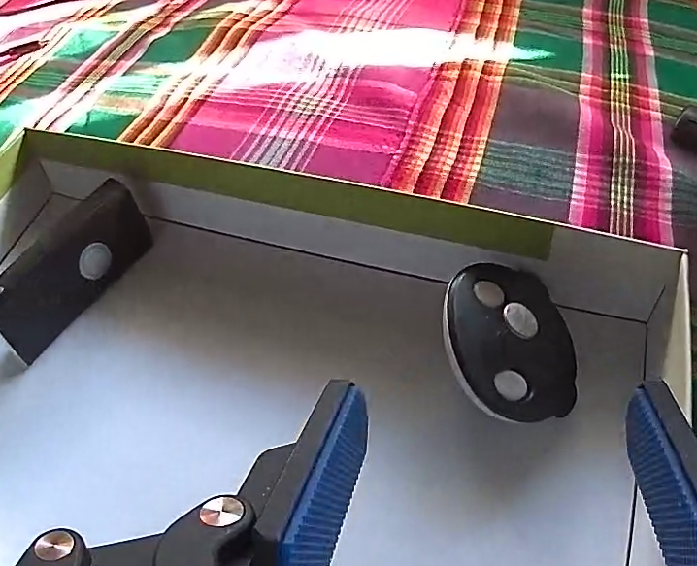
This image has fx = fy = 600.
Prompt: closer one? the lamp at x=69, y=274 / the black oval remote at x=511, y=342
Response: black oval remote

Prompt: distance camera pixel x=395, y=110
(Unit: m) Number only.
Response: 0.247

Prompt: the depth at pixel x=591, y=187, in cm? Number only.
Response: 21.0

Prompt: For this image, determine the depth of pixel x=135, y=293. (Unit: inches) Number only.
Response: 7.8

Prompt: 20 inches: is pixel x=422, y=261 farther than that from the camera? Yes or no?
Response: no

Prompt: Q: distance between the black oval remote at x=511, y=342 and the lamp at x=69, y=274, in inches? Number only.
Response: 5.6

